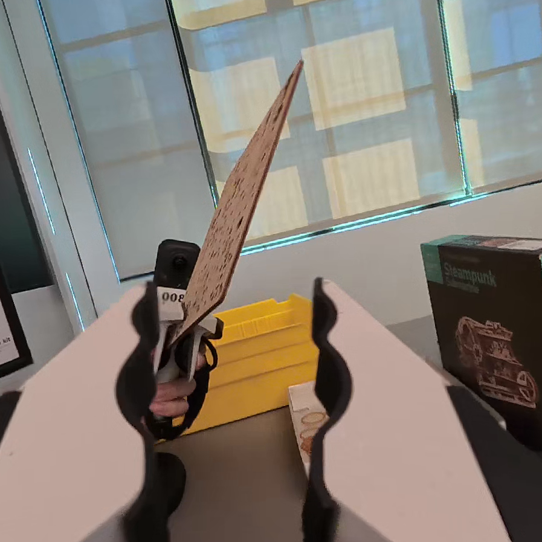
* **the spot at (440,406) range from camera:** 9cm.
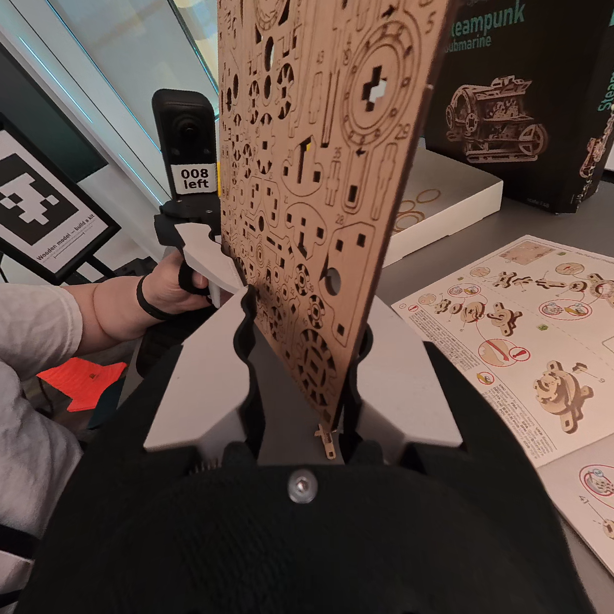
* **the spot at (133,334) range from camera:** 40cm.
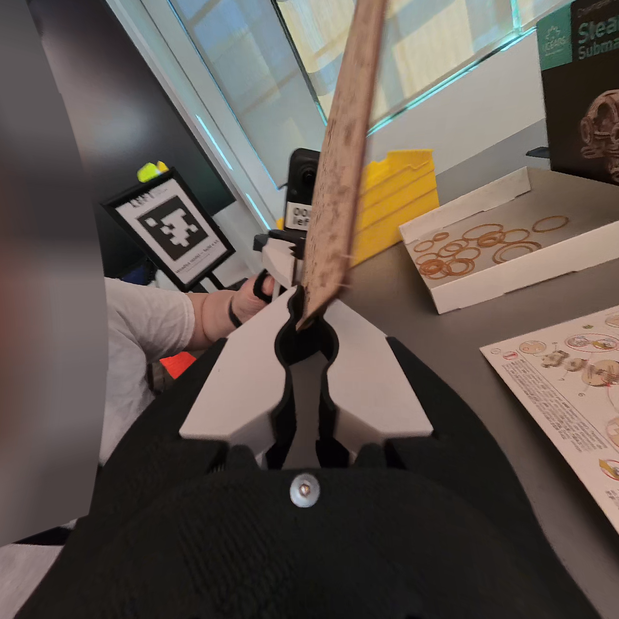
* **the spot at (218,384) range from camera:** 8cm.
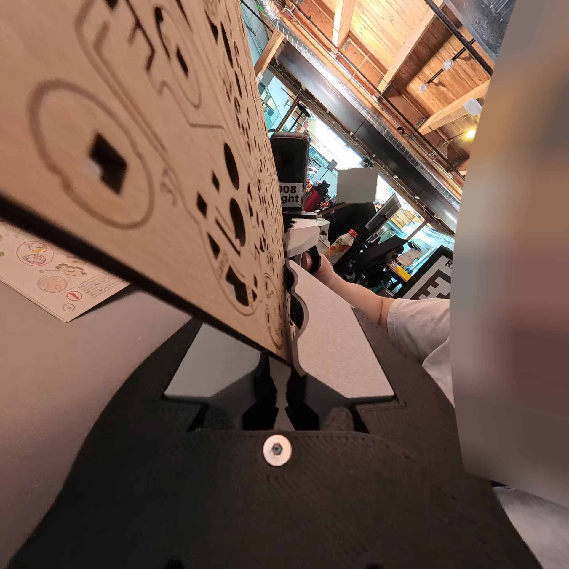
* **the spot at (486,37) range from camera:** 194cm.
